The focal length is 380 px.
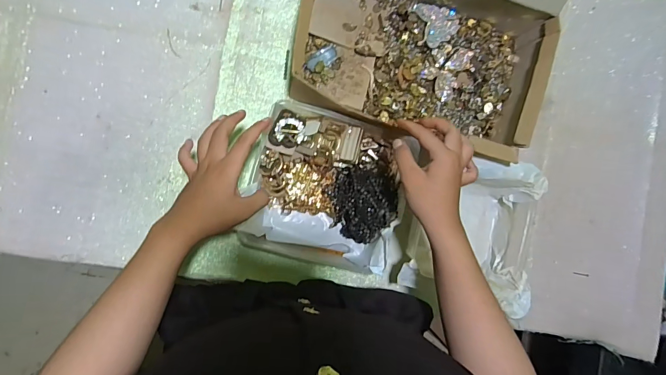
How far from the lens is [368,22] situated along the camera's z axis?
0.557 metres

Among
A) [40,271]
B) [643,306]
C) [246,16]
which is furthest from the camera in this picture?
[40,271]

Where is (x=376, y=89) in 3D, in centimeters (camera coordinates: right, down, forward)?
(6.4, -14.3, 54.8)

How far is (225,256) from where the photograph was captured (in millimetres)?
531

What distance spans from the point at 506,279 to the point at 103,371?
489 mm

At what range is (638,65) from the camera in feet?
2.037

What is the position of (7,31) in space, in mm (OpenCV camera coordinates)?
(-429, -206, 495)

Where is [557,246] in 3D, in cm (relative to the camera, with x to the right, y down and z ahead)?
(36.8, 9.7, 61.5)

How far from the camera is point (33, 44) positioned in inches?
19.84

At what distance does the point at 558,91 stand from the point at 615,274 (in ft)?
1.014

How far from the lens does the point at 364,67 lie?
54.6 cm

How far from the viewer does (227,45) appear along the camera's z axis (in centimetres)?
54.1

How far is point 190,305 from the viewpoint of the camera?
0.441 metres

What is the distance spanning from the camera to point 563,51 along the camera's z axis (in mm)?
609

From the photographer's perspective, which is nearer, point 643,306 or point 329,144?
point 329,144

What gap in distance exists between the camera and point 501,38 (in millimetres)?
574

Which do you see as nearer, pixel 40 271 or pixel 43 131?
pixel 43 131

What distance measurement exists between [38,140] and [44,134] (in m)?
0.011

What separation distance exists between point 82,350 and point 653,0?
35.99 inches

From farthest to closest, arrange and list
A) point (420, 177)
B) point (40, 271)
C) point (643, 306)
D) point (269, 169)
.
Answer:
point (40, 271) > point (643, 306) > point (269, 169) > point (420, 177)

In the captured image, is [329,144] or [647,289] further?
[647,289]

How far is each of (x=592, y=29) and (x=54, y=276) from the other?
1.525 meters

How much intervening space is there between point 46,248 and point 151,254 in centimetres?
23.8
